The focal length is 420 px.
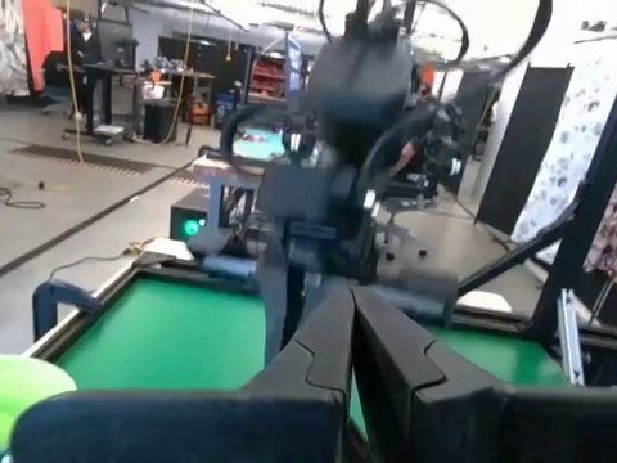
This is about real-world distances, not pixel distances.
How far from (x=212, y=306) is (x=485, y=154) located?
431.3 centimetres

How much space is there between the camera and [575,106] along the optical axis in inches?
130.61

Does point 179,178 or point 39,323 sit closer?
point 39,323

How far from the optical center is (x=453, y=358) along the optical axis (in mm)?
67

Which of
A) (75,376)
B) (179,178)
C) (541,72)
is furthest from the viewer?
(179,178)

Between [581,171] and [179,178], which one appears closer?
[581,171]

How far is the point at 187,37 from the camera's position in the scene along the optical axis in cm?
503.4

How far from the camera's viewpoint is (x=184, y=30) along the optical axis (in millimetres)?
4991

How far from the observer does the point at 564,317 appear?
2.212ft

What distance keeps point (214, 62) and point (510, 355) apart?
529.9cm

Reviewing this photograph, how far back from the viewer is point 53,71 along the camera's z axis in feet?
15.939

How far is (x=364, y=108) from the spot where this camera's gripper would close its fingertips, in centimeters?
15.9

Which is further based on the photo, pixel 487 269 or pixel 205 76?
pixel 205 76

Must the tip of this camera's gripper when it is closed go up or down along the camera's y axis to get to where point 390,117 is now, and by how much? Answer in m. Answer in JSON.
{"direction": "up", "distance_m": 0.087}

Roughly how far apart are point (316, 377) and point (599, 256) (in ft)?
11.132

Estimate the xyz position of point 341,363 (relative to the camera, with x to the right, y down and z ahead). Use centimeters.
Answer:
(0.5, 2.1, 6.6)

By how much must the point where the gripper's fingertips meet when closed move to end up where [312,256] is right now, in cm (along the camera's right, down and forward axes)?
(-0.9, -0.4, 15.0)

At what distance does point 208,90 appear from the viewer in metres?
5.373

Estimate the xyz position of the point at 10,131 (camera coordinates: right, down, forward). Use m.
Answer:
(-3.544, -1.187, 4.991)

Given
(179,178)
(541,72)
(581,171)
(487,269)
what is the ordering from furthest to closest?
1. (179,178)
2. (541,72)
3. (581,171)
4. (487,269)

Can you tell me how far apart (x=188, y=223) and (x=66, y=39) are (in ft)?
12.499

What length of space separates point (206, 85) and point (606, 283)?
187.18 inches

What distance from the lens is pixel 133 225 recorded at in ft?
10.750

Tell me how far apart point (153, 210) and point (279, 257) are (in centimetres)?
363.3

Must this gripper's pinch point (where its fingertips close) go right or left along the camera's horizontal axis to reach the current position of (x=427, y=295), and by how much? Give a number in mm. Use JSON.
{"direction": "right", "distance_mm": 56}

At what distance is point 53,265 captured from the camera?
252.0 cm

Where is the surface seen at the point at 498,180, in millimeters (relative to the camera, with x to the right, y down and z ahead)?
(1820, -487, 3953)
